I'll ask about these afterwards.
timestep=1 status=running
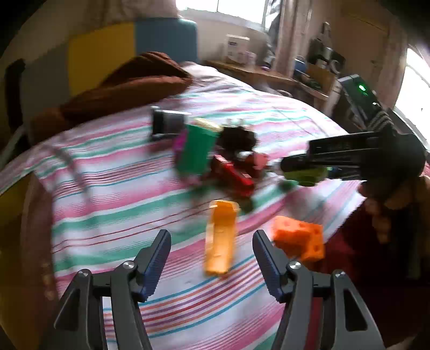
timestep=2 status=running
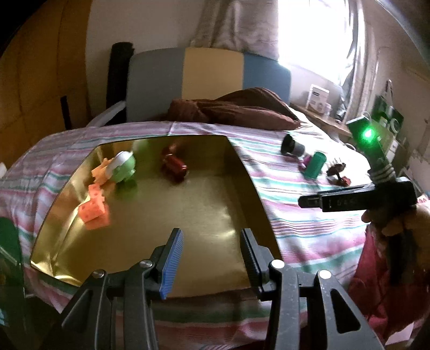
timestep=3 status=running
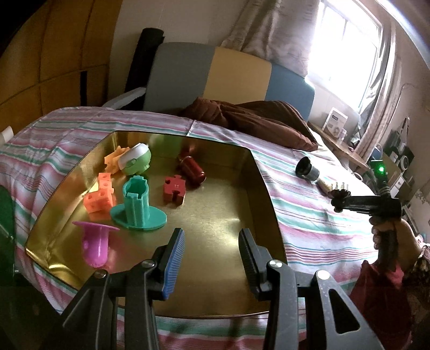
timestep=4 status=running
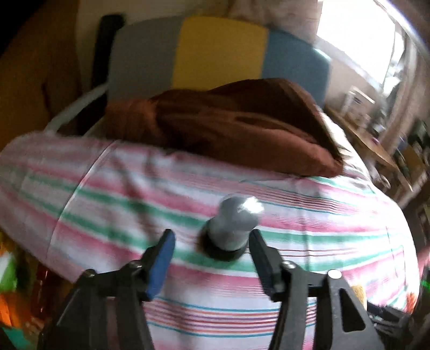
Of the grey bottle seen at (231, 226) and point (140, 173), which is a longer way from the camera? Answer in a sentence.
Of the grey bottle seen at (231, 226) and point (140, 173), the one with the larger depth is point (140, 173).
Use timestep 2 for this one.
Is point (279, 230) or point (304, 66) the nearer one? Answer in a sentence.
Weighing point (279, 230) against point (304, 66) for camera distance, the nearer is point (279, 230).
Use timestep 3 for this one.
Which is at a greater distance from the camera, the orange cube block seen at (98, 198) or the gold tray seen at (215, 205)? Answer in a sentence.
Of the orange cube block seen at (98, 198) and the gold tray seen at (215, 205), the camera is farther from the gold tray.
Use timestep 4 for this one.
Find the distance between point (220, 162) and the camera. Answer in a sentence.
Seen from the camera, point (220, 162) lies at a depth of 0.273 m.
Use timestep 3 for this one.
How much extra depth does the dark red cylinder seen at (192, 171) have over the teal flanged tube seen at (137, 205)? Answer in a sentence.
How much farther the dark red cylinder seen at (192, 171) is than the teal flanged tube seen at (137, 205) from the camera: 0.115 m.
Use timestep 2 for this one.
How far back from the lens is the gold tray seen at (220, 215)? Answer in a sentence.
From where the picture was taken, the gold tray seen at (220, 215) is about 0.229 m away.
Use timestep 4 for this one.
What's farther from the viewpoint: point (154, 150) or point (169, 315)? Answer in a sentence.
Of the pair point (154, 150) and point (169, 315), the one farther out is point (154, 150).
